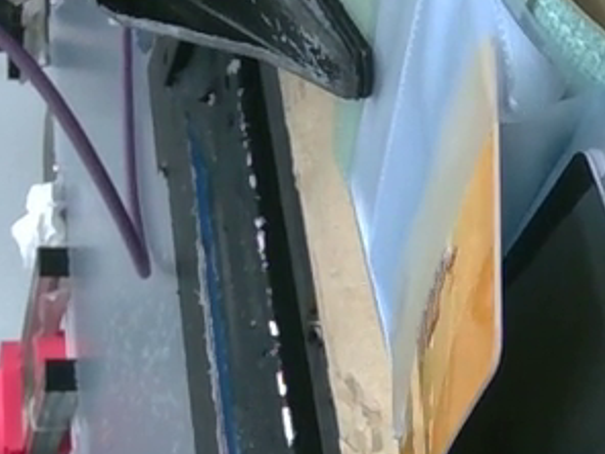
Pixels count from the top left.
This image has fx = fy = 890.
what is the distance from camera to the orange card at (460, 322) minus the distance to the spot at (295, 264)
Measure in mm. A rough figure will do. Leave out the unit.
-175
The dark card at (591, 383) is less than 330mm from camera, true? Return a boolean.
true
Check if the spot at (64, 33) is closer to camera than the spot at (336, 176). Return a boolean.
false
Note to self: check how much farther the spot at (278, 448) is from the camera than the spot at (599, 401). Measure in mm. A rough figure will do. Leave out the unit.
169
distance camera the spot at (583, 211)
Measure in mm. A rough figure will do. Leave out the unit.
140
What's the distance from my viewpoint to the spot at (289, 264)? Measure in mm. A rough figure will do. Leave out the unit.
327
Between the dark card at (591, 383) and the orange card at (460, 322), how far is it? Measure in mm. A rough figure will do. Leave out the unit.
26
